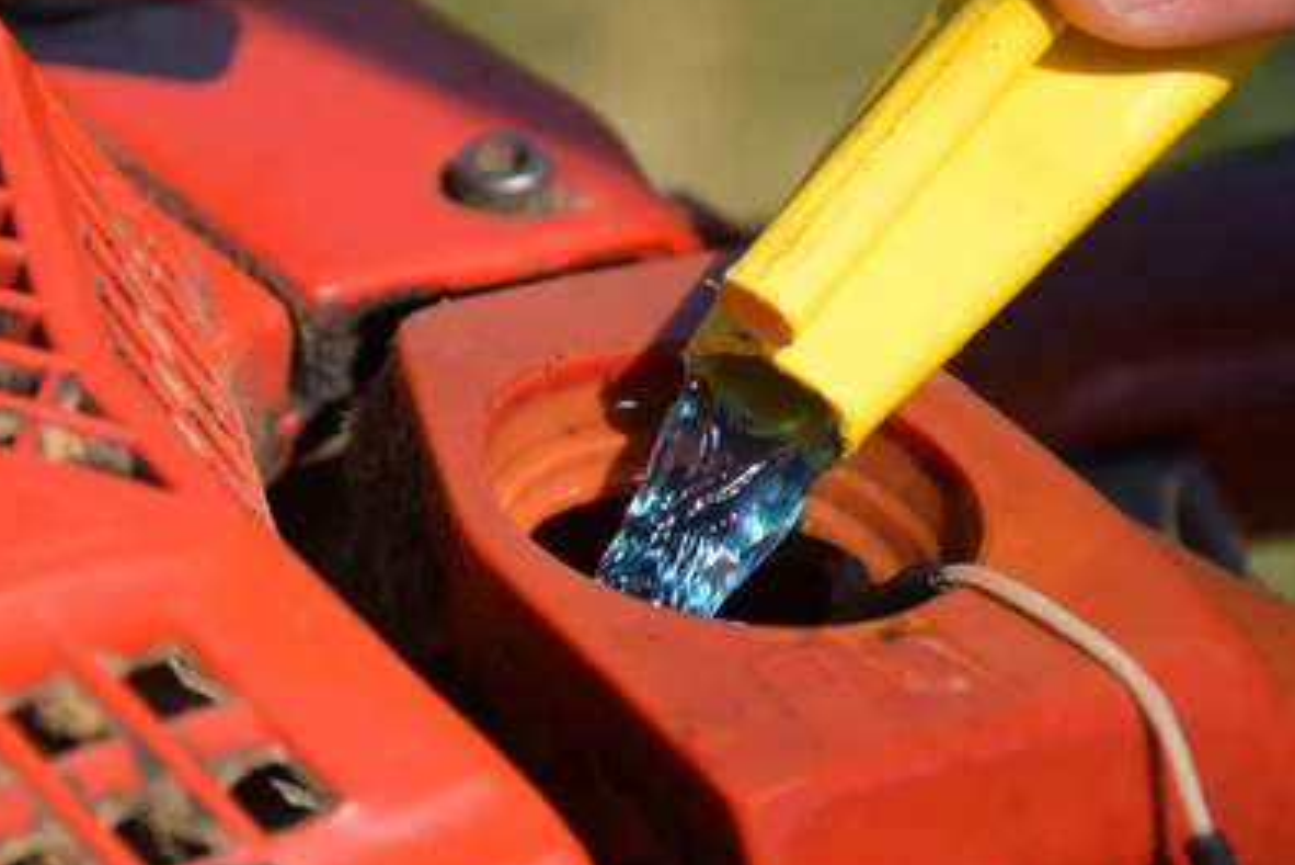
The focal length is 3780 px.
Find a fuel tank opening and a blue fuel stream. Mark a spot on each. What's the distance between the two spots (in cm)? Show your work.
Fuel tank opening: pixel (820, 560), depth ≈ 36.4 cm
Blue fuel stream: pixel (711, 501), depth ≈ 34.8 cm
Gap in the image plane ≈ 1.3 cm
Depth gap = 36.4 - 34.8 = 1.6 cm
Total distance = sqrt(gap in the image plane^2 + depth gap^2) = sqrt(1.3^2 + 1.6^2) = 2.1 cm
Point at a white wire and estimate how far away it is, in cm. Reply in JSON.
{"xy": [1115, 669], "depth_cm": 31.7}
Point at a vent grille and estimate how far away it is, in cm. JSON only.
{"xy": [149, 307], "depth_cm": 34.2}
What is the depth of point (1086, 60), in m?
0.337
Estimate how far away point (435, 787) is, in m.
0.289
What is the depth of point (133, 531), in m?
0.294
